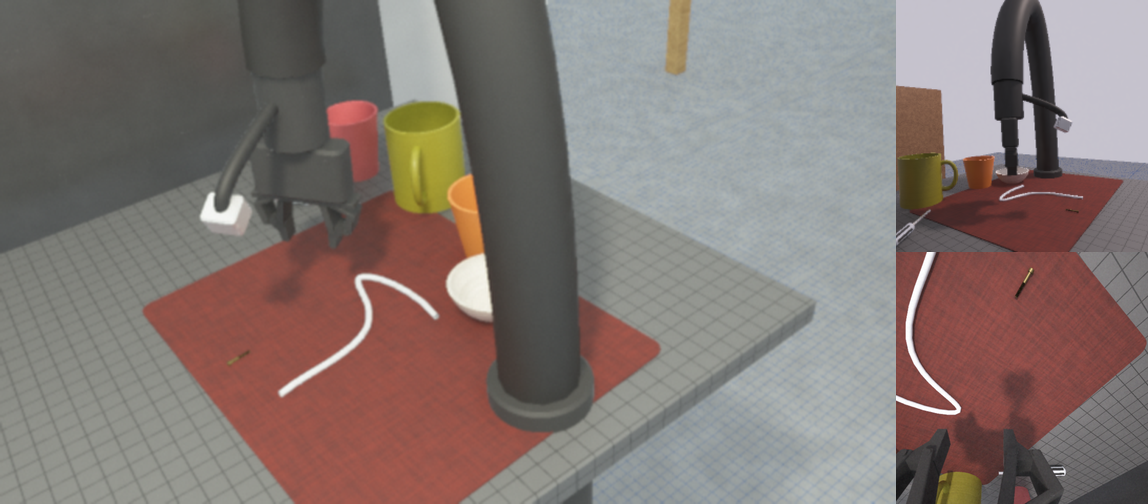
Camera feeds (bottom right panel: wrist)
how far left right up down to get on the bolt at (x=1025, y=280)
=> Just 2 inches to the right and 4 inches up.
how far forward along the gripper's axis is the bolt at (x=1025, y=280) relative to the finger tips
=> 3 inches from the fingertips.
